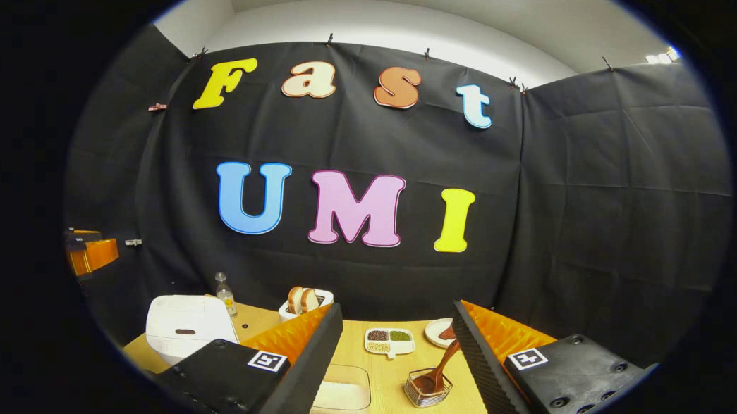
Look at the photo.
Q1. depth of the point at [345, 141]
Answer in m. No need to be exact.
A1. 0.89 meters

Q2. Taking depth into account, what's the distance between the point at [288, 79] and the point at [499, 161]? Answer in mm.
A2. 1104 millimeters

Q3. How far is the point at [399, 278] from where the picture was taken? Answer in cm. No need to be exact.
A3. 89 centimeters

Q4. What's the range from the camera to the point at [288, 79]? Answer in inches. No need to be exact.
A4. 34 inches

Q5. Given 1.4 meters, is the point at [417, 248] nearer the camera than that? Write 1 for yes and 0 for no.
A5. 1

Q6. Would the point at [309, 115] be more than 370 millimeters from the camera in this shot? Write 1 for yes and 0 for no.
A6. 1

